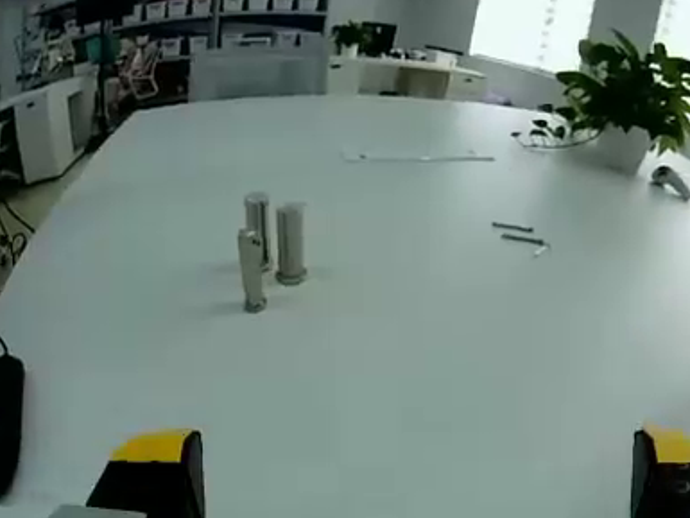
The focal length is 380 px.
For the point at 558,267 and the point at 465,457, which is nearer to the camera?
the point at 465,457

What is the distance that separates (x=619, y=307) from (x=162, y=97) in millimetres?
4835

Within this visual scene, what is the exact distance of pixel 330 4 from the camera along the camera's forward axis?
4273mm

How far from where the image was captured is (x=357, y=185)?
1.597ft

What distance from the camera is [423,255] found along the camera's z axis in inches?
14.02

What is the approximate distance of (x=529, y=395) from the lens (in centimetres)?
21.8

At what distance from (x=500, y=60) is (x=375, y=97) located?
304.8 cm

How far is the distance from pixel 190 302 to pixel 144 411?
104 mm

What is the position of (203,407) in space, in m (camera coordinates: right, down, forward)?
(-0.088, 0.087, 0.206)

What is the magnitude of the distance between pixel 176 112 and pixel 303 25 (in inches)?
174.75

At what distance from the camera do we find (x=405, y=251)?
0.359 m

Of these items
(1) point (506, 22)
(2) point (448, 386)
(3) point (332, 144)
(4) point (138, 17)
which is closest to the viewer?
(2) point (448, 386)

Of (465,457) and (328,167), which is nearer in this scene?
(465,457)

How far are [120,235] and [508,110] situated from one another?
1299 millimetres

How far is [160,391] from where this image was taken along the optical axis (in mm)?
212

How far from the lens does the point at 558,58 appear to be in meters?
2.627

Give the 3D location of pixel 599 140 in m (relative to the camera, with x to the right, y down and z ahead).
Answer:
(0.607, -0.301, 0.746)

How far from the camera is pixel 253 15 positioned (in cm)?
412.2

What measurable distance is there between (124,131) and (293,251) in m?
0.701

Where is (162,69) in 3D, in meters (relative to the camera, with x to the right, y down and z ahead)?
(-2.413, -2.369, 4.007)

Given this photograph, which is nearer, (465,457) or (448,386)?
(465,457)

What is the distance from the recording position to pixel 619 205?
20.98 inches

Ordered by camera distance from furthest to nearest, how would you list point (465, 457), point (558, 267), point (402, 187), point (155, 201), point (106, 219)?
point (402, 187) → point (155, 201) → point (106, 219) → point (558, 267) → point (465, 457)
